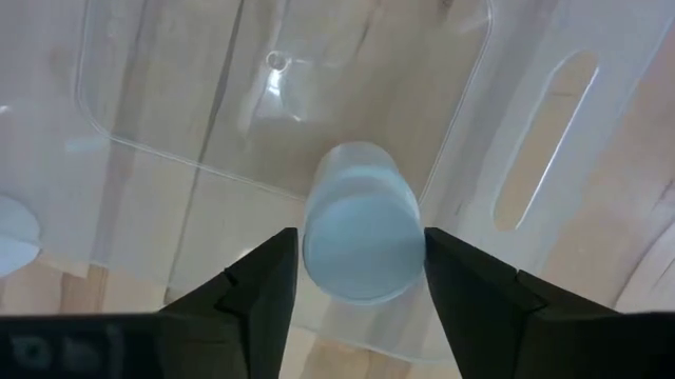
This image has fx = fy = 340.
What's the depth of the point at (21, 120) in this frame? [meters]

0.169 m.

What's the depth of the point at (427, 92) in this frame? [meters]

0.159 m.

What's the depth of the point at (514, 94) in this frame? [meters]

0.158 m.

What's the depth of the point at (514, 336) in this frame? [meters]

0.066 m.

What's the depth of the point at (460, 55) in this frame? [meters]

0.155 m.

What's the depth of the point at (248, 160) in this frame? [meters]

0.170 m.

